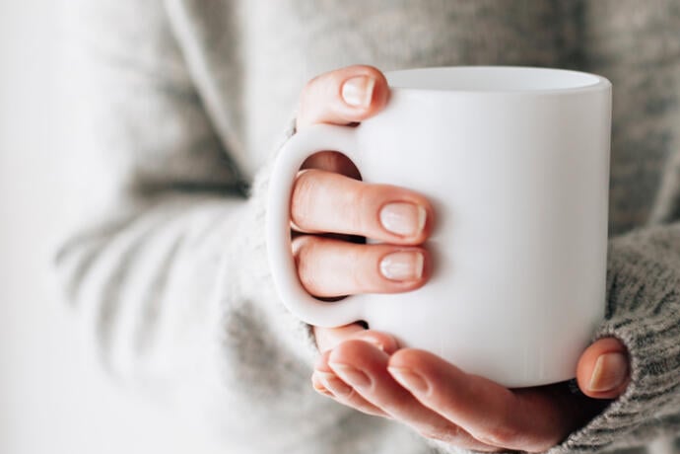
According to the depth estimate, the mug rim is 49.8 centimeters from the camera.
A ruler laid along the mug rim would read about 8.4 centimeters.
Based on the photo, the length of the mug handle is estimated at 6.6 centimeters.
